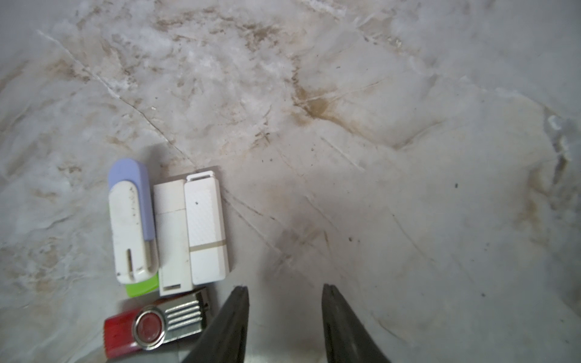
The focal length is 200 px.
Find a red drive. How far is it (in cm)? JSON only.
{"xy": [146, 327], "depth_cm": 10.2}
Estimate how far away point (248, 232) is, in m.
0.12
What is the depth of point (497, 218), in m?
0.11
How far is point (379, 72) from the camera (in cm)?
12.6
